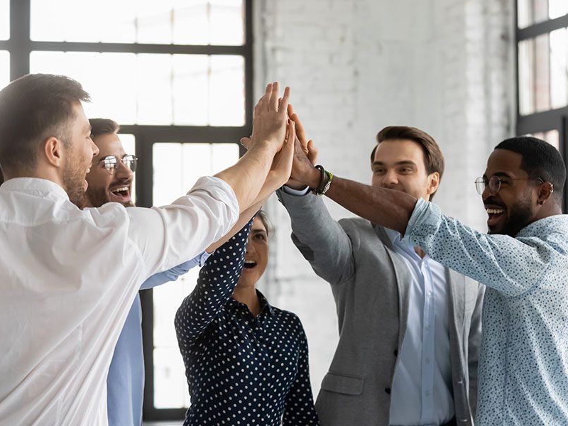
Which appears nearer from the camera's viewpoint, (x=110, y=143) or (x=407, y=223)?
(x=407, y=223)

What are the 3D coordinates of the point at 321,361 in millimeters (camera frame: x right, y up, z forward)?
(239, -932, 4798)

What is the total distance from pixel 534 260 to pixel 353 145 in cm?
292

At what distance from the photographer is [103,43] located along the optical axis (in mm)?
4927

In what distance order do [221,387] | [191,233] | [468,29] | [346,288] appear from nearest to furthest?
[191,233] → [221,387] → [346,288] → [468,29]

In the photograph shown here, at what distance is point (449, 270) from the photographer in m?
2.40

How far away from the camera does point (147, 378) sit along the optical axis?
4.84 metres

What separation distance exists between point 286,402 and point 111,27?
3481 millimetres

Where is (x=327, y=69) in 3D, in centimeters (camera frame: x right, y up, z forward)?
(28, 91, 487)

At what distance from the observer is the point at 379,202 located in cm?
206

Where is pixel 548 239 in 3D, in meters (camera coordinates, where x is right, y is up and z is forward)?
(0.73, -0.07, 2.10)

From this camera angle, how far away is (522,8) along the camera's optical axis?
4.69m

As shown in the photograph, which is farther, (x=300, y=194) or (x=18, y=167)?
(x=300, y=194)

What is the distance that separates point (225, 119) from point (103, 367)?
12.4 feet

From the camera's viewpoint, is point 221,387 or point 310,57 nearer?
point 221,387

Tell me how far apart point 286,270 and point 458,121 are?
1.40 m

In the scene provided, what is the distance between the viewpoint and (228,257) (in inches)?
72.4

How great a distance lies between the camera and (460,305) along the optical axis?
7.68 feet

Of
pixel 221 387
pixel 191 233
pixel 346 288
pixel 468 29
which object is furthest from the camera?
pixel 468 29

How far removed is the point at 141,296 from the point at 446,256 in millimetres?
3202

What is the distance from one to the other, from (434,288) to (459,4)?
279 cm

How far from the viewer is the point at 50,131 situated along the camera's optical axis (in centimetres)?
141

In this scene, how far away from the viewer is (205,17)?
5035mm
